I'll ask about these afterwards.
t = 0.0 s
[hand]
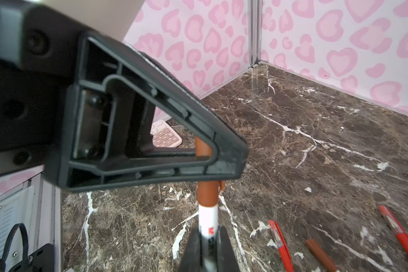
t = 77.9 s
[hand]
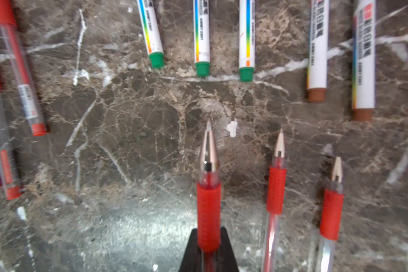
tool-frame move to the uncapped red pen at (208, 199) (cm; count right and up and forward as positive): (+0.2, +3.2, -1.3)
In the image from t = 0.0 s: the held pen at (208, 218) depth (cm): 8.5
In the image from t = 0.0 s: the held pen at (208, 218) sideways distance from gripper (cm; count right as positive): +0.2
